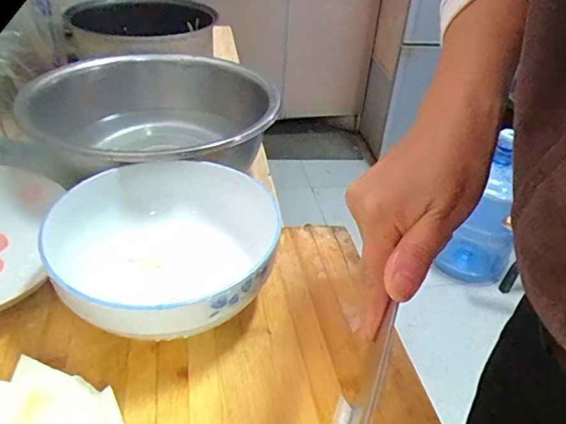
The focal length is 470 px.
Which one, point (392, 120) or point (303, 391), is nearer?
point (303, 391)

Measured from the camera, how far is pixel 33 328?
360 mm

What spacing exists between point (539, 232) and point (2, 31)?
0.674 meters

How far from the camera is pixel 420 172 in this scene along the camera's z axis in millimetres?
243

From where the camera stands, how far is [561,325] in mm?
159

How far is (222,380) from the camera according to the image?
1.106 feet

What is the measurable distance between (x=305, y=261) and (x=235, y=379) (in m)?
0.141

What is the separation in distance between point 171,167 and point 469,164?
0.904 ft

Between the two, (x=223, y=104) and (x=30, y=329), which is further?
(x=223, y=104)

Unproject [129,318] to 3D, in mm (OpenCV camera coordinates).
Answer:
(-98, 68, 298)

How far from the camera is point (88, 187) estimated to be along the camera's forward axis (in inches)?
15.95

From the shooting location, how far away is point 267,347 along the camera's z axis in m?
0.362

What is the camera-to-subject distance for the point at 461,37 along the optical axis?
281 millimetres

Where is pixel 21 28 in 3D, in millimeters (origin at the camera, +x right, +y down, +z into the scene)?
(-339, -239, 604)

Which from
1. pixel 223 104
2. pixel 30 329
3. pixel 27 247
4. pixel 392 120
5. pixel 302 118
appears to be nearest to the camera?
pixel 30 329

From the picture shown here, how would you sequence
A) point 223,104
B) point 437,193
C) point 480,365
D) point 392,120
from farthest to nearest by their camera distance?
point 392,120
point 223,104
point 480,365
point 437,193

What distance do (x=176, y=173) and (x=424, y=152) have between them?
25.4cm

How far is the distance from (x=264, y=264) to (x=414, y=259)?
0.450ft

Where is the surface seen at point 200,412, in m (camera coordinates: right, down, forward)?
(-0.056, 0.136, 0.317)

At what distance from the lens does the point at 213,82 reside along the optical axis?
648mm

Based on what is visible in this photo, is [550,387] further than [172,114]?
No

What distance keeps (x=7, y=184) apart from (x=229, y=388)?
1.002 ft

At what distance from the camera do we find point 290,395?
13.07 inches
